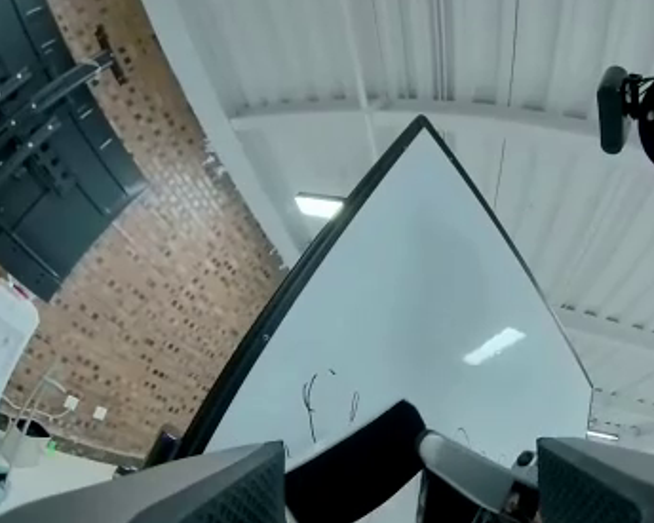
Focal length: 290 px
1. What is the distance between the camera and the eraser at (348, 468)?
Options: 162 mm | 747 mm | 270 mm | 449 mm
162 mm
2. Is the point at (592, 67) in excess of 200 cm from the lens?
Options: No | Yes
No
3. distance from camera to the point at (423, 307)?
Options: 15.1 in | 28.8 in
15.1 in
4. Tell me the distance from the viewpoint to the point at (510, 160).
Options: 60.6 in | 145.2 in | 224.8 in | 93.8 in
60.6 in
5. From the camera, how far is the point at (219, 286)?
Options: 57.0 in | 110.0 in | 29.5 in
110.0 in
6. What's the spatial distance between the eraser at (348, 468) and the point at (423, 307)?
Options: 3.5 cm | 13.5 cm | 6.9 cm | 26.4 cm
26.4 cm
